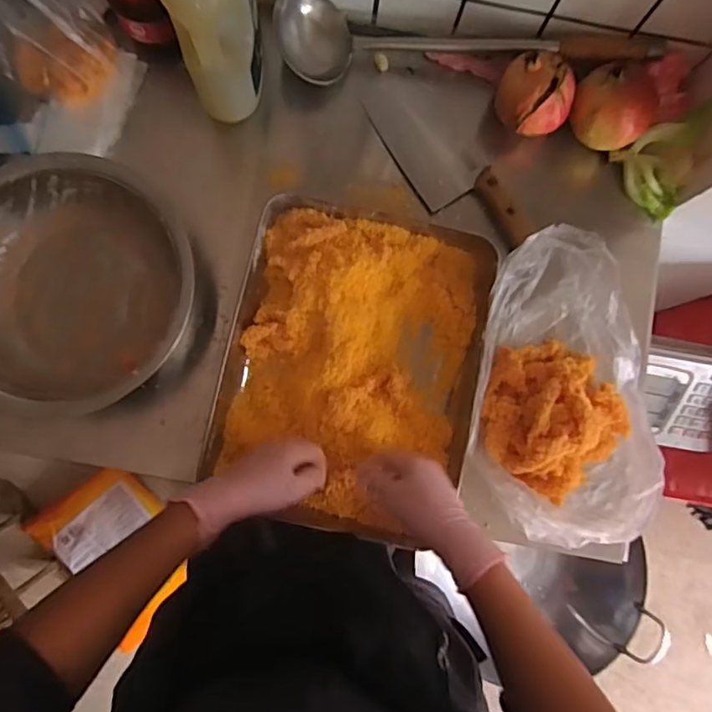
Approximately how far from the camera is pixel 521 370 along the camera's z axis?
0.636 meters

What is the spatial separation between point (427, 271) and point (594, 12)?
0.348 m

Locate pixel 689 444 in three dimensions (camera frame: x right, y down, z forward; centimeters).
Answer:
(50.5, 13.3, 87.7)

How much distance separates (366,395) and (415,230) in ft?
0.661

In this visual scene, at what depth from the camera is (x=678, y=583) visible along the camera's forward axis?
1481 millimetres

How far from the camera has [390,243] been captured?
0.664m

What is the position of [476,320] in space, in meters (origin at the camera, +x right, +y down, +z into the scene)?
(0.140, -0.042, 0.663)

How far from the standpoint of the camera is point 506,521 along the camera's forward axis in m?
0.635

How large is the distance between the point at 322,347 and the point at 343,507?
0.181m

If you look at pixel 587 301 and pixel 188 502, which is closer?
pixel 188 502

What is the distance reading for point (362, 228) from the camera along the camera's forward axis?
2.166 ft

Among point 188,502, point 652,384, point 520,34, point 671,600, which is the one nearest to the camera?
point 188,502

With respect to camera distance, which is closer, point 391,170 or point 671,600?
point 391,170

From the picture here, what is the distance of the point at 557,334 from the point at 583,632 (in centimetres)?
74.8

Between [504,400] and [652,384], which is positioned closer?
[504,400]

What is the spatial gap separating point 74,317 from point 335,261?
1.055 ft

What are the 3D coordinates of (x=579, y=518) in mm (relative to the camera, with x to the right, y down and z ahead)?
(234, 170, 606)

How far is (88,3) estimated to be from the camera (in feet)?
2.177

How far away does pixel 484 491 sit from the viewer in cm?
63.7

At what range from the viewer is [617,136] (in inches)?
25.83

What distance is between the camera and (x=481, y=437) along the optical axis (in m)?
0.635

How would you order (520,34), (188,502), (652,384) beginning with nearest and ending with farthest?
(188,502) < (520,34) < (652,384)

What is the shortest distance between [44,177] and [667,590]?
1.637 metres
